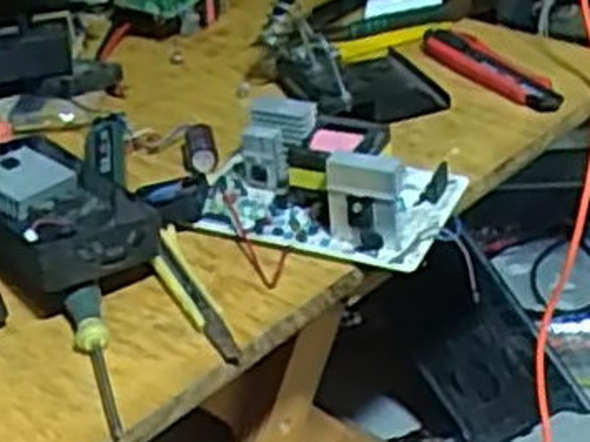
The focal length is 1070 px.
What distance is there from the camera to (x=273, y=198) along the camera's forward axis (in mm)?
690

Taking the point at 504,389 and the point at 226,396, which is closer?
the point at 226,396

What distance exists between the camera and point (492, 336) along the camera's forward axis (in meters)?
1.233

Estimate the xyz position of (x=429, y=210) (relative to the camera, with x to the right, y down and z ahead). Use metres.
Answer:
(0.084, -0.007, 0.670)

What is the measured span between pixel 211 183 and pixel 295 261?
0.338ft

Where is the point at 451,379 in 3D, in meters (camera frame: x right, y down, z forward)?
(0.171, 0.174, 1.184)

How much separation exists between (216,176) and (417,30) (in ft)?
0.881

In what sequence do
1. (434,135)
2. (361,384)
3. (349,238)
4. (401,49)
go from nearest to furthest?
(349,238) < (434,135) < (401,49) < (361,384)

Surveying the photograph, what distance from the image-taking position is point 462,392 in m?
1.186

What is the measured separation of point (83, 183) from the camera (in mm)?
667

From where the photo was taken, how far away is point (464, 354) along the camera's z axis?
1.198 metres

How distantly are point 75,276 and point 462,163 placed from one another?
0.280 meters

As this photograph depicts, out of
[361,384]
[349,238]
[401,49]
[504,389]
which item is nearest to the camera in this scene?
[349,238]

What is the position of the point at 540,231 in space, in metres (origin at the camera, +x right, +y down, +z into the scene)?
(0.343, 0.015, 1.503)

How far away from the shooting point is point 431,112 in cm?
78.0

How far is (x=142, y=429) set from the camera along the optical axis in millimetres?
542

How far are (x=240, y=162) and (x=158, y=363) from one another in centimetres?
17.4

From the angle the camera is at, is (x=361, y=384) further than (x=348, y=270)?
Yes

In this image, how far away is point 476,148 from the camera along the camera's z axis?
0.734 metres

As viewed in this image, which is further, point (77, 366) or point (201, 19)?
point (201, 19)

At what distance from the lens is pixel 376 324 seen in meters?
1.385

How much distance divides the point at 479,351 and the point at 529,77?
1.621 ft

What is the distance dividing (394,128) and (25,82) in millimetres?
281
